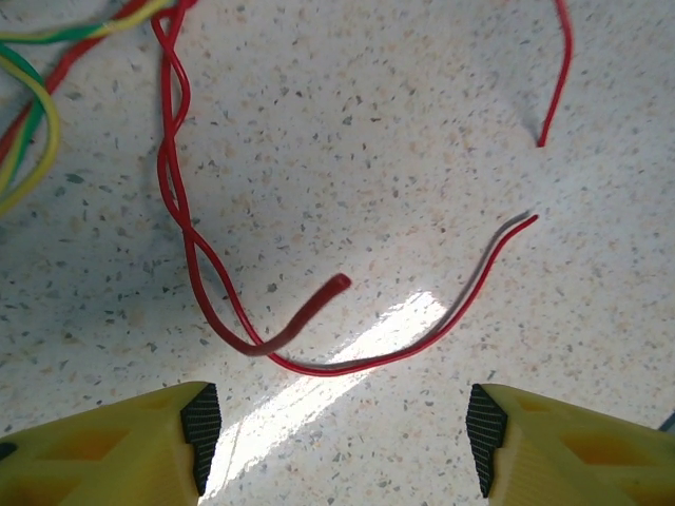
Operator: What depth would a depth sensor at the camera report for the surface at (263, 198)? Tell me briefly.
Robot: The surface at (263, 198) sits about 15.1 cm away.
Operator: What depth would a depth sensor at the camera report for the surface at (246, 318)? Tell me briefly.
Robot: The surface at (246, 318) sits about 15.0 cm away.
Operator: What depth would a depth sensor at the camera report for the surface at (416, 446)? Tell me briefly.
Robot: The surface at (416, 446) sits about 17.7 cm away.
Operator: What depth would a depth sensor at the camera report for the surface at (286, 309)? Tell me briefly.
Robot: The surface at (286, 309) sits about 15.6 cm away.
